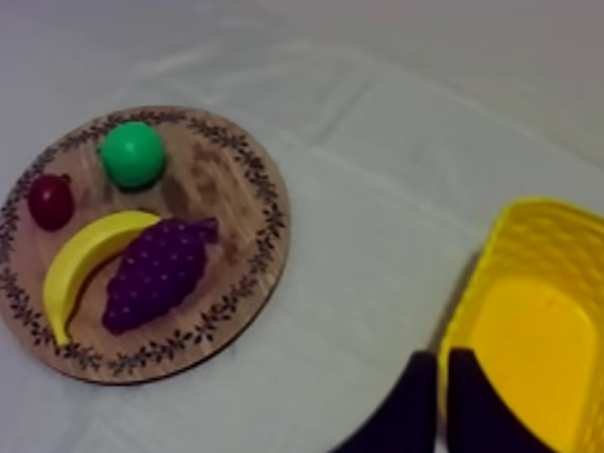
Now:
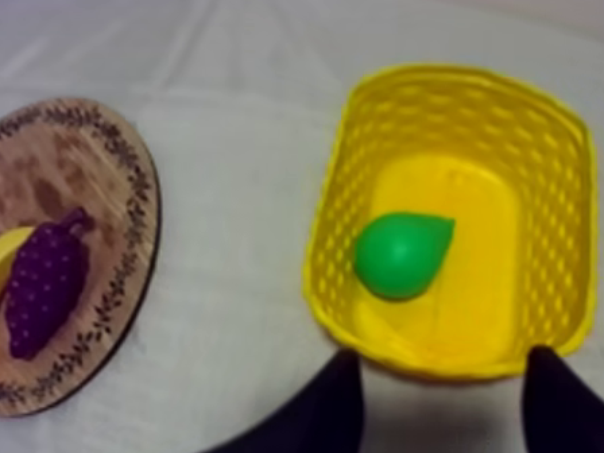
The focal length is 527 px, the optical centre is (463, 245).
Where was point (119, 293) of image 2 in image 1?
[230, 309]
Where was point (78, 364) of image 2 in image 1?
[168, 357]
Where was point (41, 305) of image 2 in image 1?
[152, 290]
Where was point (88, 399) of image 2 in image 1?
[165, 392]
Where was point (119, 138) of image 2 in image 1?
[261, 171]
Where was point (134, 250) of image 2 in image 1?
[255, 276]
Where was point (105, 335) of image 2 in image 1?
[206, 341]
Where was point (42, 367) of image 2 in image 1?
[128, 346]
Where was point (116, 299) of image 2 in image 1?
[225, 314]
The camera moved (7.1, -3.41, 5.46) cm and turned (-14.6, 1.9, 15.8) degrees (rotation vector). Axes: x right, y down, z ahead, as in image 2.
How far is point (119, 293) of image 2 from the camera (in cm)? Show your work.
Match in image 1: (230, 309)
Lens distortion: too large to triangulate
Estimated depth: about 34.6 cm
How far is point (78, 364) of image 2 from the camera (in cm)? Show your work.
Match in image 1: (168, 357)
Lens distortion: too large to triangulate
Estimated depth: about 31.8 cm
